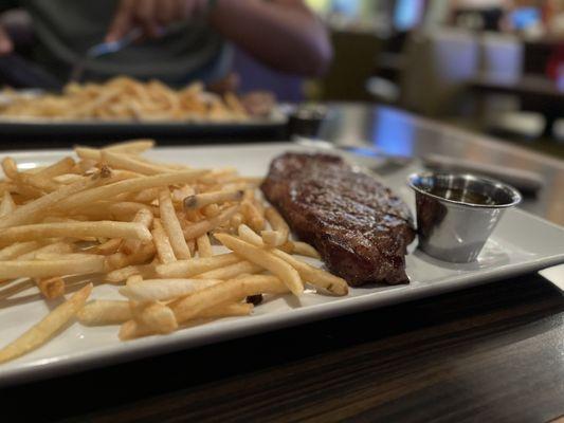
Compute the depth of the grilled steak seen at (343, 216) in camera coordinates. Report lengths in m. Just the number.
0.390
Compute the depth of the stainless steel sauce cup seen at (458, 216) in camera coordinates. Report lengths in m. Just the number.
0.385
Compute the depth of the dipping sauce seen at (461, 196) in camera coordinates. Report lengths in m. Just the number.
0.422
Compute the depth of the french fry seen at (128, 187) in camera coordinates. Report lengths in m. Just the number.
0.363
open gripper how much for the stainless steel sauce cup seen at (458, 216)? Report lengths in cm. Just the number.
6.2
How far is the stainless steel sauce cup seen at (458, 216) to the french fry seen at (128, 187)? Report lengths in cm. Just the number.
18.3
